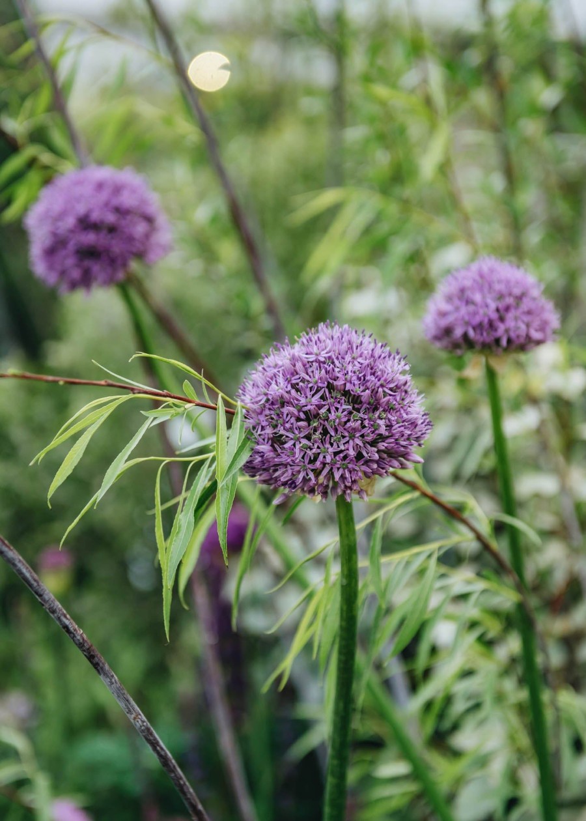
Input: What gripper opening do I need for the allium floret located at (331, 413)? In cm, please.
Output: 8.8
Input: Set the gripper width for the green leaf located at (186, 523): how wide is it? In cm, please.
Output: 0.8
Input: What's the physical length of the narrow willow leaf located at (161, 551)? In cm, please.
Output: 8.6
Input: What distance separates the allium floret located at (331, 413) from the camera? In cm, please.
Output: 50.8
Input: How long is it, the green leaf located at (186, 523)? In cm, please.
Output: 6.6
